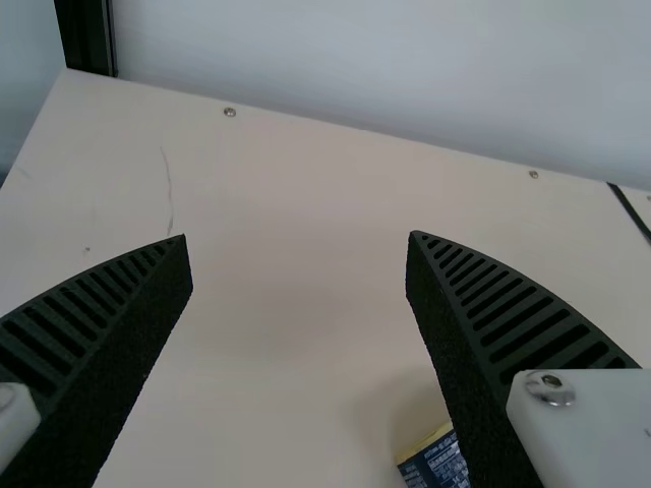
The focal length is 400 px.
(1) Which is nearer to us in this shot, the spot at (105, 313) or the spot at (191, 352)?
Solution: The spot at (105, 313)
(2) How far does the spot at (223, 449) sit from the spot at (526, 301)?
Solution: 23.1 cm
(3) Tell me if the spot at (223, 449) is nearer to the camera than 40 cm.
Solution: Yes
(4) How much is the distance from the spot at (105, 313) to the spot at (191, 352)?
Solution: 20.3 cm
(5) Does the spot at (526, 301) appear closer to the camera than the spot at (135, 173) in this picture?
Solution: Yes
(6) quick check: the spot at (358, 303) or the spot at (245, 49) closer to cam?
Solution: The spot at (358, 303)
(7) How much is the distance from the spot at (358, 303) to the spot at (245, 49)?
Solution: 31.6 cm
